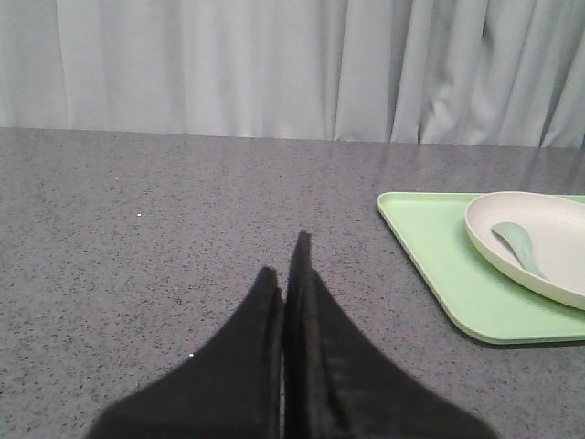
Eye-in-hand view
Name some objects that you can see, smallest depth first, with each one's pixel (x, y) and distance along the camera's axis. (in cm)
1. green cutting board: [485, 304], 42.4 cm
2. green spoon: [517, 239], 51.1 cm
3. white oval plate: [555, 225], 57.5 cm
4. white curtain: [509, 72], 81.2 cm

